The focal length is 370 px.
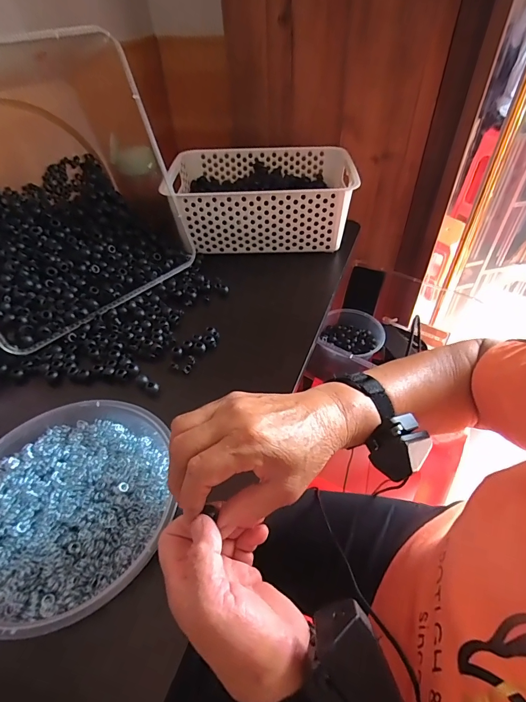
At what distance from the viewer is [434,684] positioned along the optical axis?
0.205 meters

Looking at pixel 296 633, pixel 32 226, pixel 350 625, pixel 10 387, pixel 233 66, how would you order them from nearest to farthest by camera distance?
pixel 350 625 → pixel 296 633 → pixel 10 387 → pixel 32 226 → pixel 233 66

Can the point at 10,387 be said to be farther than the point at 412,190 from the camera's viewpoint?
No

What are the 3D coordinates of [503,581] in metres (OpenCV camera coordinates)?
(0.135, 0.130, 0.206)

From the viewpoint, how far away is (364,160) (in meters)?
0.737

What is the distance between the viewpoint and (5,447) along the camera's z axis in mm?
340

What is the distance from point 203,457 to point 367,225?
783 millimetres

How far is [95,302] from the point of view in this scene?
0.501 metres

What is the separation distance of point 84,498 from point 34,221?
1.307 ft

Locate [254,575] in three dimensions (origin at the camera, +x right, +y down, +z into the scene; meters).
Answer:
(-0.007, 0.167, 0.274)

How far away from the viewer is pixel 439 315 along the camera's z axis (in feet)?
3.026

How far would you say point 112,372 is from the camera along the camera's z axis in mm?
441

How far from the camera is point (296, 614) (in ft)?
0.804

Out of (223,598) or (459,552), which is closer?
(223,598)

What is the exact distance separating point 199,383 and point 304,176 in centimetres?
47.2

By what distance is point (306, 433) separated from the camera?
25.9 cm

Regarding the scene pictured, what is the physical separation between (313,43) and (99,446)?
73.3 cm

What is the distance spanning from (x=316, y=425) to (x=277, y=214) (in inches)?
15.88

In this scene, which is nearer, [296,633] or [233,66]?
[296,633]

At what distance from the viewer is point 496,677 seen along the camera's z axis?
0.573 ft

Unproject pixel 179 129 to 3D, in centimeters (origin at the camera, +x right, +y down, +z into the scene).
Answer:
(-22.0, -58.4, 96.8)

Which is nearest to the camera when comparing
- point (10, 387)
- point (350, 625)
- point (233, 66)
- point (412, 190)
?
point (350, 625)

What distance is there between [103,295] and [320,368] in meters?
0.462
